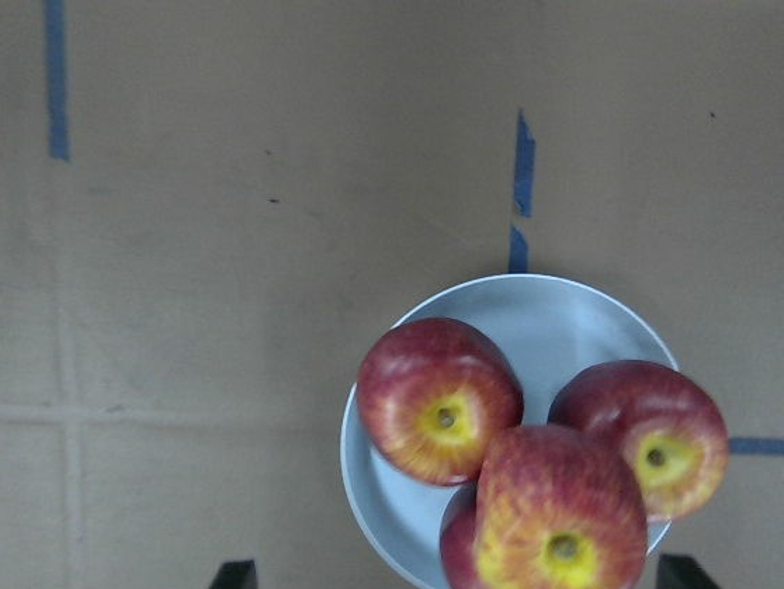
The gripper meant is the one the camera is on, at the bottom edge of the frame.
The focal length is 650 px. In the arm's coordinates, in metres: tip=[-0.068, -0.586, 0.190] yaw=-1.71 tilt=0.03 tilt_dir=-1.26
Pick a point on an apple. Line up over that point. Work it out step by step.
Apple: pixel (437, 387)
Spot straight below the gripper: (428, 447)
Error right in the picture ≈ 0.004 m
Error up in the picture ≈ 0.027 m
Picture right, in the arm's axes = (cos(yaw), sin(yaw)) = (cos(-1.71), sin(-1.71)) = (-0.139, -0.990)
Picture up, in the arm's axes = (-sin(yaw), cos(yaw)) = (0.990, -0.139)
Move = error right * picture right + error up * picture up = 0.004 * (-0.139, -0.990) + 0.027 * (0.990, -0.139) = (0.026, -0.008) m
Target = tip + move = (-0.068, -0.586) + (0.026, -0.008) = (-0.042, -0.594) m
Length of the move = sqrt(0.026^2 + (-0.008)^2) = 0.027 m
Already lined up (within 0.02 m)? 0.027 >= 0.02, so no
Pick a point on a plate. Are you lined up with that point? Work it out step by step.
Plate: pixel (557, 326)
Spot straight below the gripper: (428, 447)
Error right in the picture ≈ 0.072 m
Error up in the picture ≈ 0.046 m
Picture right, in the arm's axes = (cos(yaw), sin(yaw)) = (cos(-1.71), sin(-1.71)) = (-0.139, -0.990)
Picture up, in the arm's axes = (-sin(yaw), cos(yaw)) = (0.990, -0.139)
Move = error right * picture right + error up * picture up = 0.072 * (-0.139, -0.990) + 0.046 * (0.990, -0.139) = (0.036, -0.078) m
Target = tip + move = (-0.068, -0.586) + (0.036, -0.078) = (-0.032, -0.664) m
Length of the move = sqrt(0.036^2 + (-0.078)^2) = 0.086 m
Lined up (within 0.02 m)? 0.086 >= 0.02, so no
